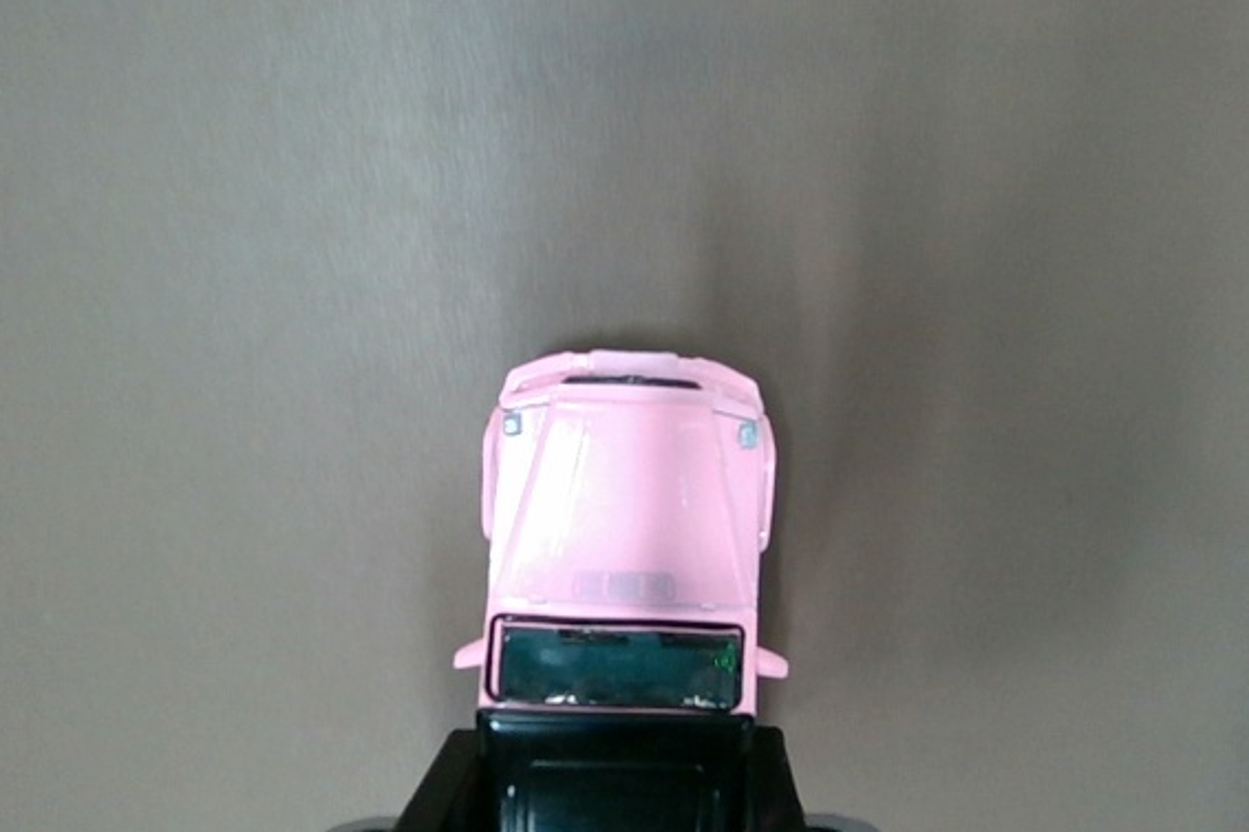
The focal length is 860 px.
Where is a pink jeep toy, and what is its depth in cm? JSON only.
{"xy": [627, 460], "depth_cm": 14.1}
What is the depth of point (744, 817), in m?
0.14
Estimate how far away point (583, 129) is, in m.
0.16
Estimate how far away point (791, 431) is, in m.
0.17
